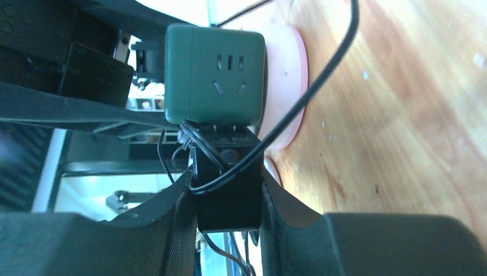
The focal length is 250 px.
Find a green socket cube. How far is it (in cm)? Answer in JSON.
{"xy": [215, 57], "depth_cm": 13.5}
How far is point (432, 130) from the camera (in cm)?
8.5
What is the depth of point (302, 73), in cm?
16.2
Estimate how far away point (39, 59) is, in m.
0.162
